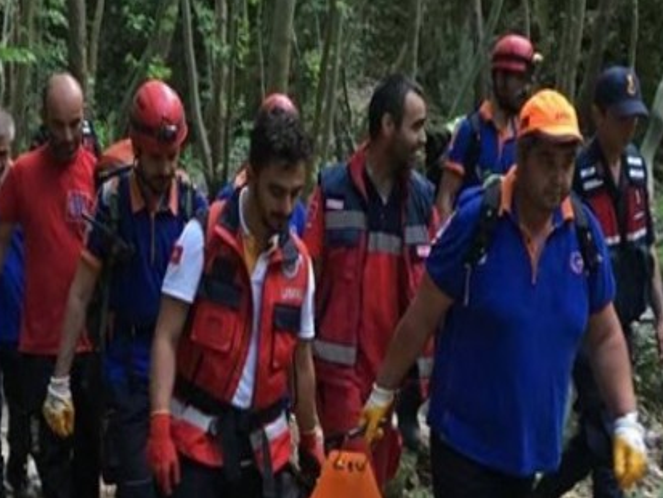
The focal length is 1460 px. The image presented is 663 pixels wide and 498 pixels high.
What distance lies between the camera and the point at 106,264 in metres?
5.48

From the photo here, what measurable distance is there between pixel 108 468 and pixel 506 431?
1.75 meters

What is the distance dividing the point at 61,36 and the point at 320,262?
21355 mm

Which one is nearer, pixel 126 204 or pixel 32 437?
pixel 126 204

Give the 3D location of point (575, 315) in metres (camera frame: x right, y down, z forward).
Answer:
(0.75, 0.21, 4.54)

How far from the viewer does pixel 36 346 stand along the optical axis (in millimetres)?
6424

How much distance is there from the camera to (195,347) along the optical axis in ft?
15.6

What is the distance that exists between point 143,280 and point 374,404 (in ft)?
3.58

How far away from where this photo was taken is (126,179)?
5555 millimetres

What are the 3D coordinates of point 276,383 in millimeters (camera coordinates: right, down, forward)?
(-184, 452, 4923)

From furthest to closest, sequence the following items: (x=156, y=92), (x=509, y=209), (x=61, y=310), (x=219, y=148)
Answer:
1. (x=219, y=148)
2. (x=61, y=310)
3. (x=156, y=92)
4. (x=509, y=209)

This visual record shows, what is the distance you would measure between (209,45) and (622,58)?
13.1 m

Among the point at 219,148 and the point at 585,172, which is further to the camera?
the point at 219,148

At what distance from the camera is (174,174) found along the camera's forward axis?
18.0 ft

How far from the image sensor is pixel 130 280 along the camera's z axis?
5502mm

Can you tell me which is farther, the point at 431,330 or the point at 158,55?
the point at 158,55

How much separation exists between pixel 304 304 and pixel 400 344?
0.38 metres

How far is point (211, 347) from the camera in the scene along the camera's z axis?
473 centimetres

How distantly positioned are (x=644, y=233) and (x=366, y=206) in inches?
51.0

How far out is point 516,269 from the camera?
4.44 m

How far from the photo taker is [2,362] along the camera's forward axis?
6.87 metres

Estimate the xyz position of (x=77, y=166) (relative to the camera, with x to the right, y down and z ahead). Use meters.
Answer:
(-1.11, -0.36, 6.34)

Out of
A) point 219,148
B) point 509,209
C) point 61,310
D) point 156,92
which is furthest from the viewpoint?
point 219,148
